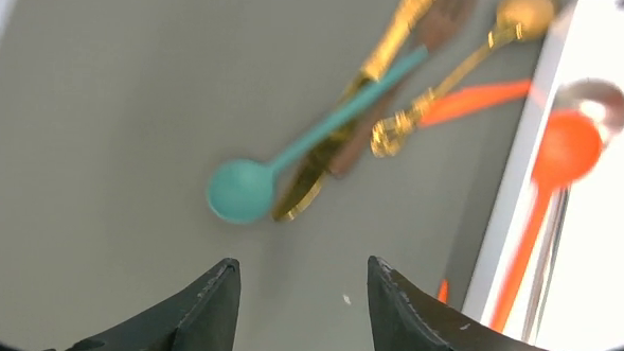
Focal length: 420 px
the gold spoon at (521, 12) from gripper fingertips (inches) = 9.7
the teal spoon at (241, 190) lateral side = left
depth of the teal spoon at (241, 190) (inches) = 11.0
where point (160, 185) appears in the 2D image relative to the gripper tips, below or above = above
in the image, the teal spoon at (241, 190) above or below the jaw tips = above
